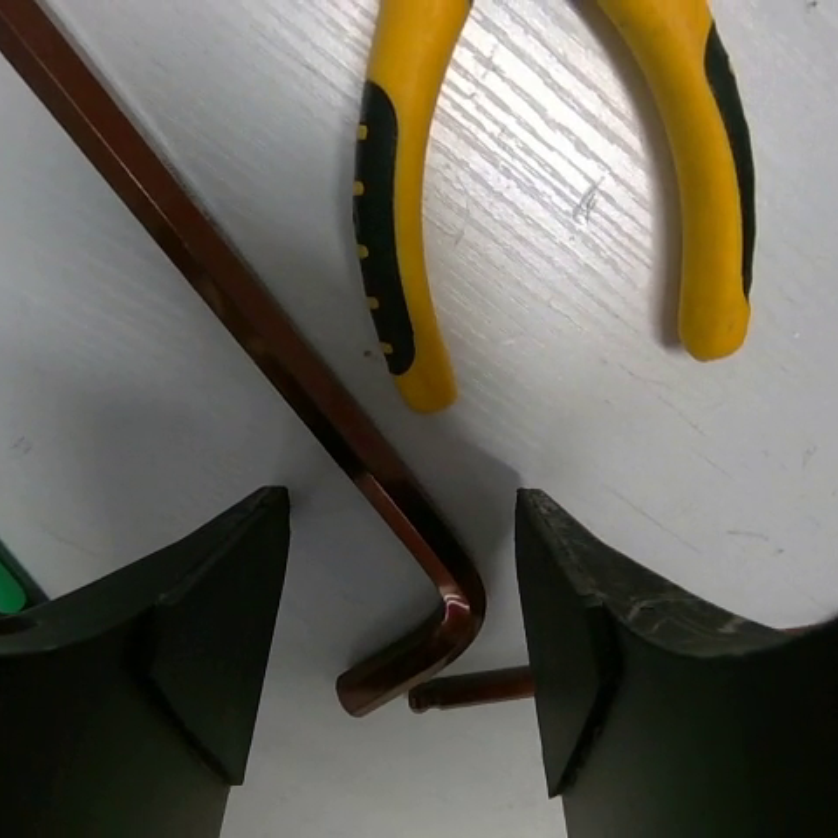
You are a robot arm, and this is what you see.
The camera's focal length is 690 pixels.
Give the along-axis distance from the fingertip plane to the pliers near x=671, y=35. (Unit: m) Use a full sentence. The forward offset of the pliers near x=671, y=35 from the gripper's fingertips along the approach axis is 0.041m.
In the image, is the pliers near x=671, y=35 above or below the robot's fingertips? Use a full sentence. The pliers near x=671, y=35 appears above the robot's fingertips in the image.
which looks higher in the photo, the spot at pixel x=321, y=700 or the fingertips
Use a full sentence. In the photo, the fingertips appear higher than the spot at pixel x=321, y=700.
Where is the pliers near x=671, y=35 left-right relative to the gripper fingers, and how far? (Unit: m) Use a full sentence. The lateral move that lines the hand up with the pliers near x=671, y=35 is 0.046m to the right.
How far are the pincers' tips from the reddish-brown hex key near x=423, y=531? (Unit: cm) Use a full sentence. The separation between the fingertips and the reddish-brown hex key near x=423, y=531 measures 0.8cm.
